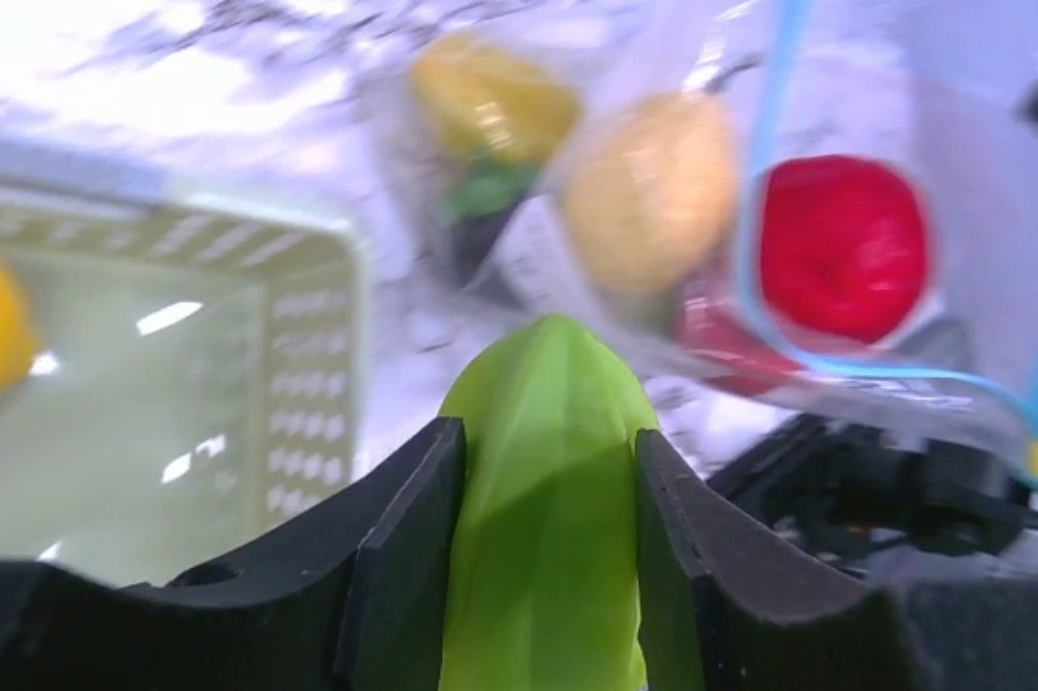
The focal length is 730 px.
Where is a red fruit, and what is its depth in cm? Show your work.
Position in the image: (844, 241)
Opposite edges: (763, 241), (929, 255)
Apparent size = √((929 − 763)² + (255 − 241)²) = 167 px
Actual size ≈ 5.8 cm
Depth = focal length × actual size ÷ apparent size = 730 × 5.8 ÷ 167 = 25.4 cm
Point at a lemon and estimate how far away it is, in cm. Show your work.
Position in the image: (484, 98)
Opposite edges: (463, 158), (513, 55)
Apparent size = √((513 − 463)² + (158 − 55)²) = 114 px
Actual size ≈ 4.7 cm
Depth = focal length × actual size ÷ apparent size = 730 × 4.7 ÷ 114 = 30.1 cm
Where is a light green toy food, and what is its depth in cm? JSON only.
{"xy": [542, 667], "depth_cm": 12.9}
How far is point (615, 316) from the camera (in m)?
0.27
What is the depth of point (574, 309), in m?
0.27
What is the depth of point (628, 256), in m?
0.27
